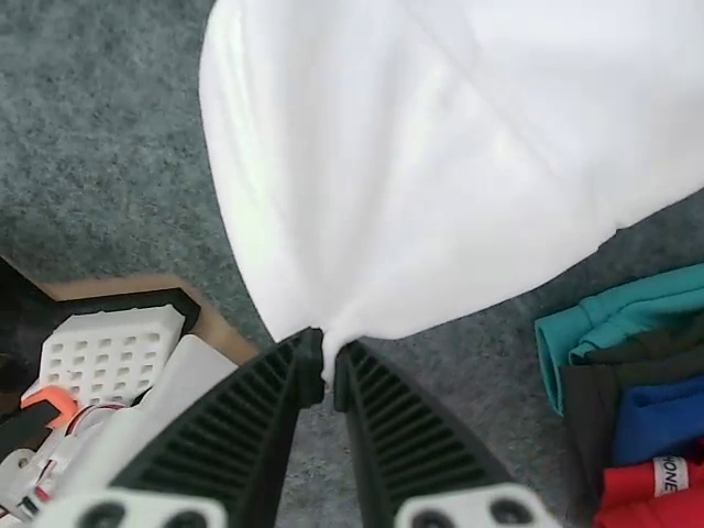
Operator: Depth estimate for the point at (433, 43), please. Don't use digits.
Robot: fifteen centimetres
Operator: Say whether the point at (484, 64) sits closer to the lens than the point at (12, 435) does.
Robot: yes
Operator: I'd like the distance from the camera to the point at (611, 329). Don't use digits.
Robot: nineteen centimetres
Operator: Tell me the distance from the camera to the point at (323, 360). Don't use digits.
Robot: thirteen centimetres
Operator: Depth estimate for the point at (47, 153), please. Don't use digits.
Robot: nineteen centimetres
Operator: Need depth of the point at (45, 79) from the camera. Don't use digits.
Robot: eighteen centimetres
